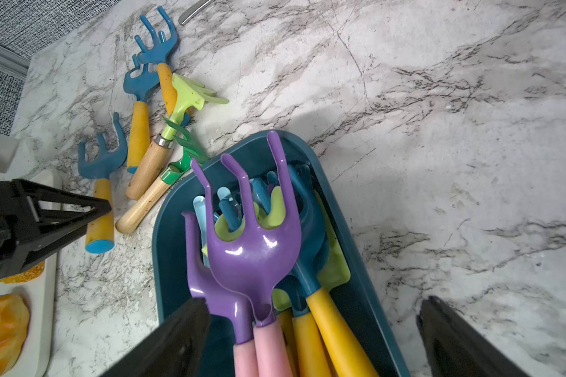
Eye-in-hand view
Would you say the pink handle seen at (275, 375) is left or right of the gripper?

left

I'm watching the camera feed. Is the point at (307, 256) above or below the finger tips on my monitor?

above

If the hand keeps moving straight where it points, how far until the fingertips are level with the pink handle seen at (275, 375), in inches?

0.5

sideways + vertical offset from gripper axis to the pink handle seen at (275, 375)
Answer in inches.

left: 0.9, then down: 2.8

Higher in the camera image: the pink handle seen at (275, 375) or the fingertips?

the fingertips

